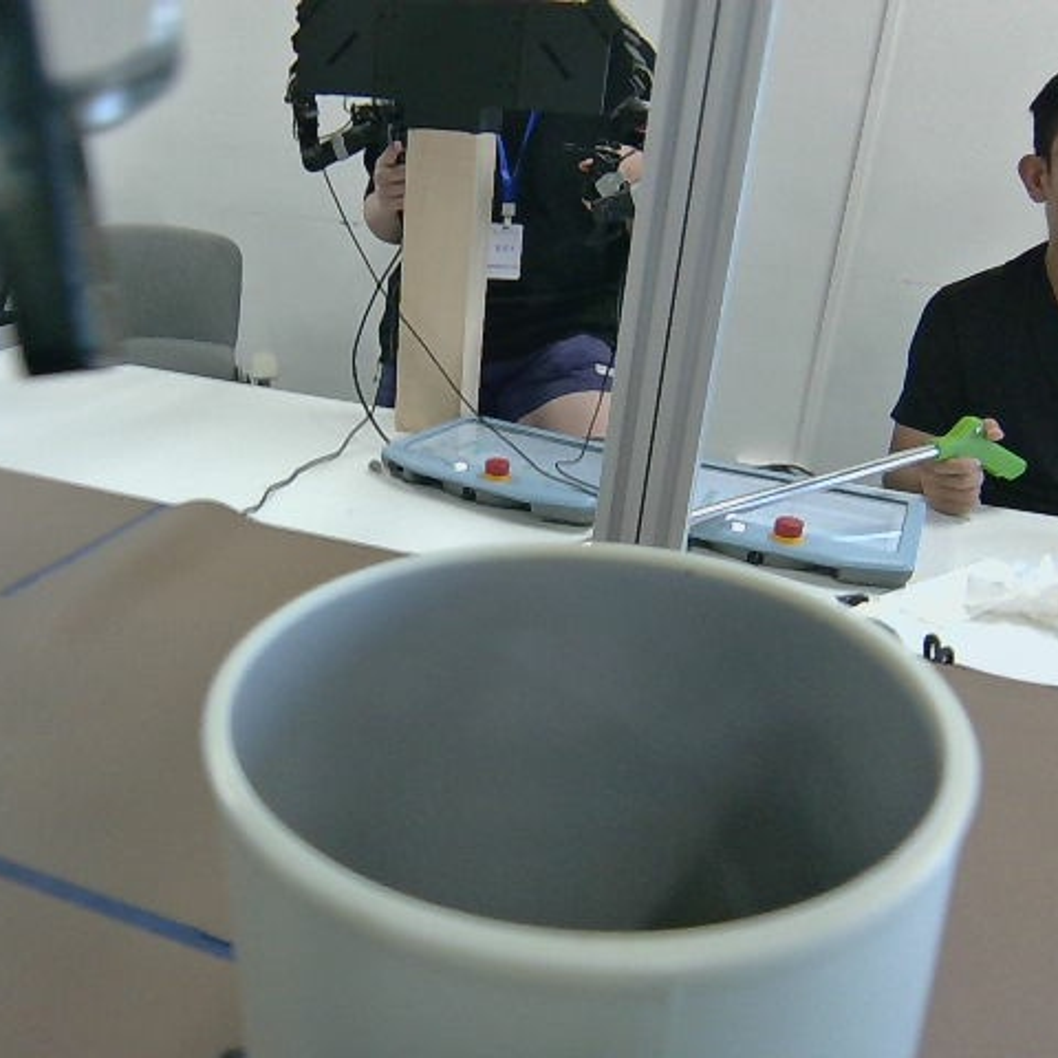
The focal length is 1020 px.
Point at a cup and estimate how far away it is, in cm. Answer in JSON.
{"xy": [598, 973], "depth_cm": 11.1}
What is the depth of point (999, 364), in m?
1.45
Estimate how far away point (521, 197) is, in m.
1.62
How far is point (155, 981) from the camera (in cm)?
40.0
